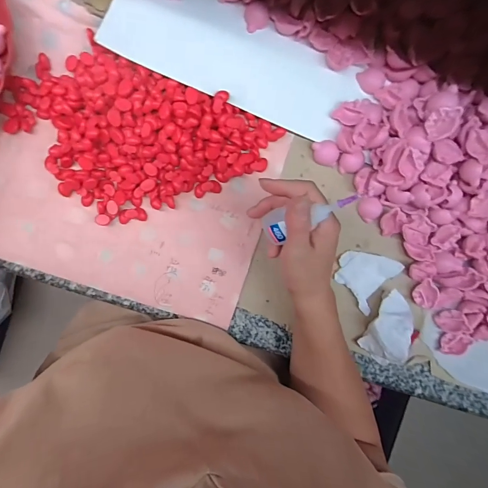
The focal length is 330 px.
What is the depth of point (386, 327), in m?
0.372
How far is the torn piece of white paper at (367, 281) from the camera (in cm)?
40.1
